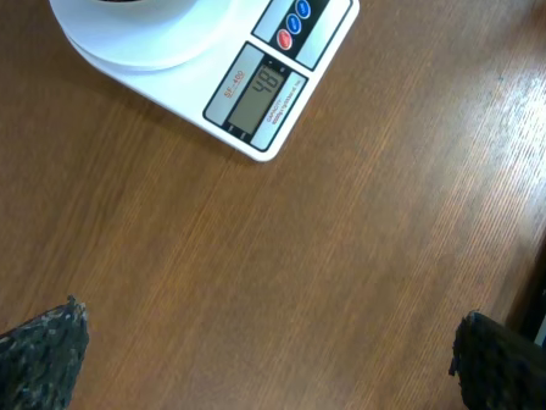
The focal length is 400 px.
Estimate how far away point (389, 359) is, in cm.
29.7
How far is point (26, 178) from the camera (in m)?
0.31
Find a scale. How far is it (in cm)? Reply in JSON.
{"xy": [223, 51], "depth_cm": 29.7}
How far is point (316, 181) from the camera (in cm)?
31.0
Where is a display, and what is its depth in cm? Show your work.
Position in the image: (261, 92)
Opposite edges: (239, 127), (274, 70)
Span in the image = sqrt((274 - 239)^2 + (127 - 70)^2) = 67 px
True span ≈ 5.1 cm
Depth = focal length * true span / span in the image = 400 * 5.1 / 67 = 30.4 cm
